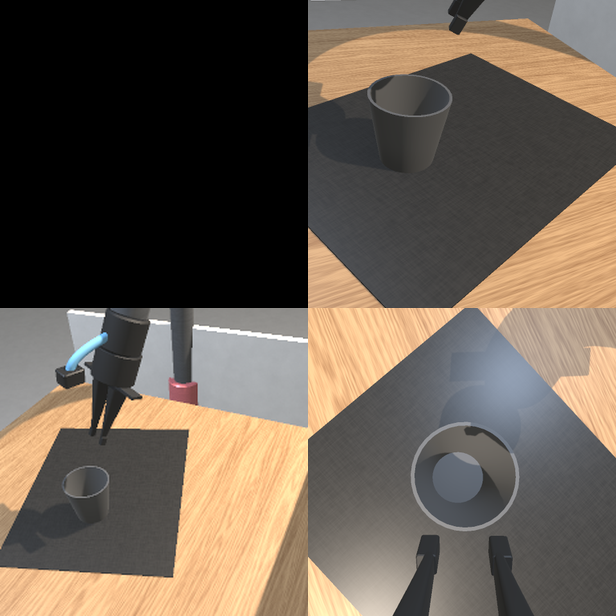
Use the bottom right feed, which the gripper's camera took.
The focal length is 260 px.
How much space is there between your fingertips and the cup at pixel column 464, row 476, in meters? 0.168 m.
